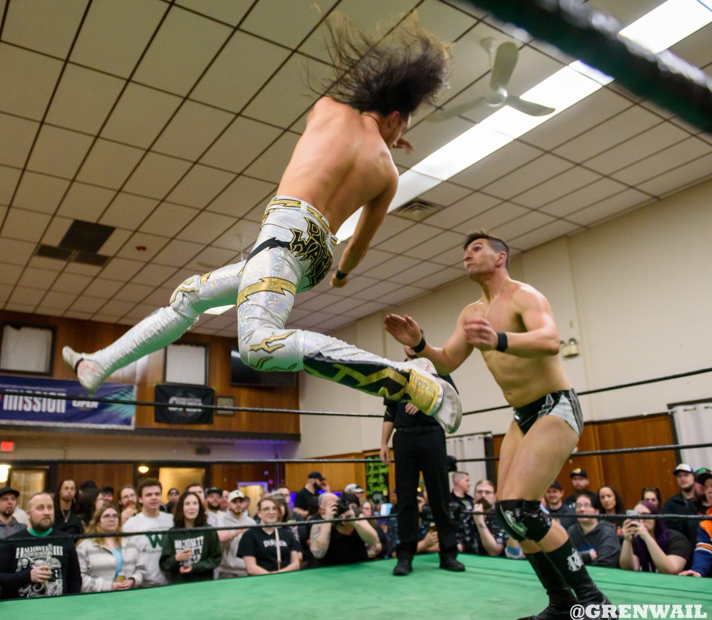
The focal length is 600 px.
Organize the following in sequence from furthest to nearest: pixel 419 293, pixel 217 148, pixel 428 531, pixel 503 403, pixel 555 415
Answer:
pixel 419 293
pixel 503 403
pixel 217 148
pixel 428 531
pixel 555 415

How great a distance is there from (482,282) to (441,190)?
3.66 meters

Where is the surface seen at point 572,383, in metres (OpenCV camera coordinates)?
(2.37, 0.80, 6.59)

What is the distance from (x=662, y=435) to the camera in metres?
5.70

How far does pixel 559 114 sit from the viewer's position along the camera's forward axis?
15.2 ft

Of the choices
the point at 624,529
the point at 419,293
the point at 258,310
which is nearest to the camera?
the point at 258,310

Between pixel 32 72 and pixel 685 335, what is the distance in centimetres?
579

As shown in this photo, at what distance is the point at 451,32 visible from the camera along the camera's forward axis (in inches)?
151

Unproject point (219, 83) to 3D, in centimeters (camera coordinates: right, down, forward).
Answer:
(-94, -156, 414)

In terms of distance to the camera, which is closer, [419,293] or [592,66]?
[592,66]

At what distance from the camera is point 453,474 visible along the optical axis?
5.59 m

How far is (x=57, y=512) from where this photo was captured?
15.4 ft

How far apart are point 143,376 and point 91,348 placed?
0.85 meters

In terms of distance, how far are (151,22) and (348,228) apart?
324cm

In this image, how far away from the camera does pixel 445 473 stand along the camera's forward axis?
2947 millimetres

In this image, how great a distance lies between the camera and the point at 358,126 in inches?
60.7

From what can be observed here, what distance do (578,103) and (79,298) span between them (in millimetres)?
6531

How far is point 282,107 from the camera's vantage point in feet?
14.5

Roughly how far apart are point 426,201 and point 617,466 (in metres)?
3.31

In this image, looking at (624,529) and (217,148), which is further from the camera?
(217,148)

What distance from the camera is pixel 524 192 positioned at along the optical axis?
19.1ft

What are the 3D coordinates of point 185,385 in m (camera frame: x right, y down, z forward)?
(-2.63, 1.16, 9.27)

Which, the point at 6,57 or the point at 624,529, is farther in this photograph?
the point at 6,57
